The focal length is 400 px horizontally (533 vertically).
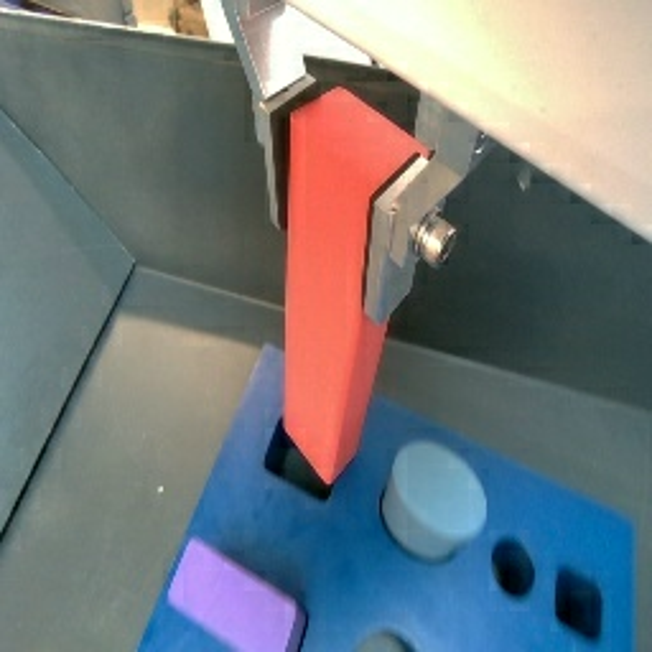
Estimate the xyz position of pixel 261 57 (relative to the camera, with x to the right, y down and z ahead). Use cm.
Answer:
(-1.7, -6.0, 11.7)

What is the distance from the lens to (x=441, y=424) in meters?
0.293

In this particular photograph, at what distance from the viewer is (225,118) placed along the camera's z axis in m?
0.265

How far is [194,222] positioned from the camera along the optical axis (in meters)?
0.319

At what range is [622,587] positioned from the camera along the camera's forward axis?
0.666 feet

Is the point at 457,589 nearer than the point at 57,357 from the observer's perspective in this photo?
Yes

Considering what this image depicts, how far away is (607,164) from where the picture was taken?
0.064 metres

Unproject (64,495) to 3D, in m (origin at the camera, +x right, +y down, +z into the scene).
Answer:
(-0.182, 0.092, 0.283)

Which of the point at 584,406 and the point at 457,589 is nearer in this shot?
the point at 457,589

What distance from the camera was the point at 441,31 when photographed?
0.074 m

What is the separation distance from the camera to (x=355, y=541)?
0.217 m

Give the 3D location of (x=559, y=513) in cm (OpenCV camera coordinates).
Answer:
(13.3, 7.8, 21.8)

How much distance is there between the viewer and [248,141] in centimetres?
26.9

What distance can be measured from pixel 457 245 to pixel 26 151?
0.339 meters

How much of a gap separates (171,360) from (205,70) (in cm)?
16.7

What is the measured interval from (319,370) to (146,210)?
8.91 inches

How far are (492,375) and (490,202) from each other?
0.110 m

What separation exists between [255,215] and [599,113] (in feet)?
0.841

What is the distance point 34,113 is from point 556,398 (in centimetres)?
43.3

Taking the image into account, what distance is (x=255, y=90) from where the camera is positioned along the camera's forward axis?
4.79 inches

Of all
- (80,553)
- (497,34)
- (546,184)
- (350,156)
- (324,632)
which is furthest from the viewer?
(80,553)

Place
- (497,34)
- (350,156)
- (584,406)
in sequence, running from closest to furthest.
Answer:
(497,34)
(350,156)
(584,406)

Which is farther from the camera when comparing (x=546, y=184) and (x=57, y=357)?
(x=57, y=357)
